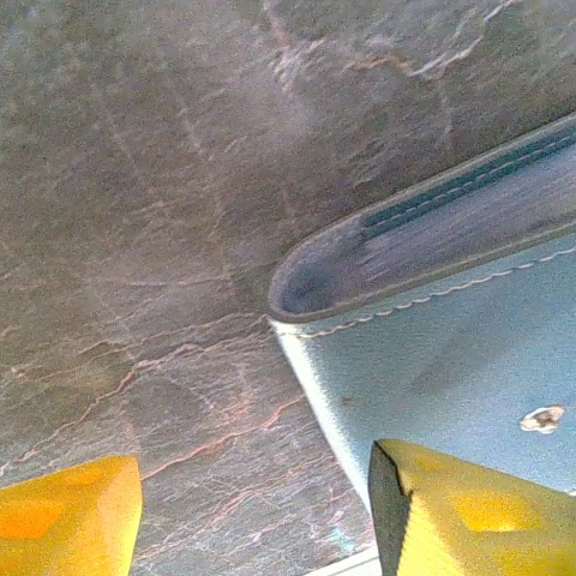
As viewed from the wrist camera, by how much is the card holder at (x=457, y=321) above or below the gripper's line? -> Just 3.7 cm up.
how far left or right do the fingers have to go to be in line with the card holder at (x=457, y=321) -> 3.1 cm right, more or less.
